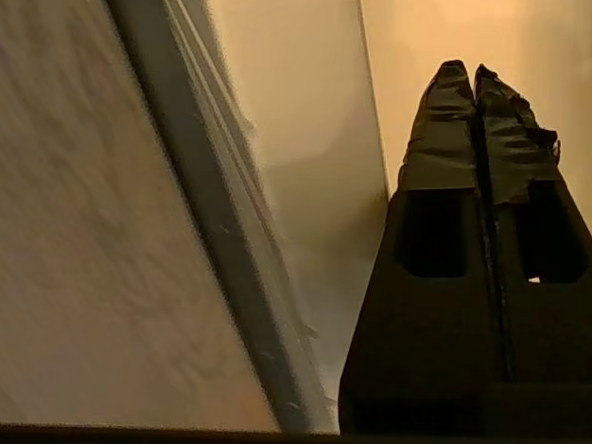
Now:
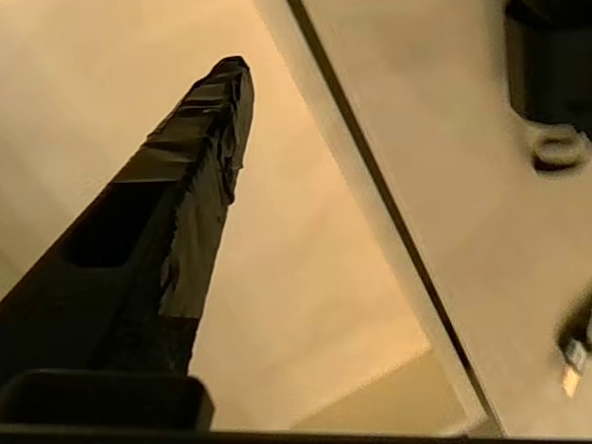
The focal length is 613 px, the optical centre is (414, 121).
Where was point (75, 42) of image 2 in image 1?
out of view
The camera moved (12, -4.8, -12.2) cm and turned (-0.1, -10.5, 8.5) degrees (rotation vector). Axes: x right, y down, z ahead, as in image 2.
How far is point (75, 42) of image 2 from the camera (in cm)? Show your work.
Match in image 1: out of view, so can't triangulate
Depth ≈ 27.8 cm
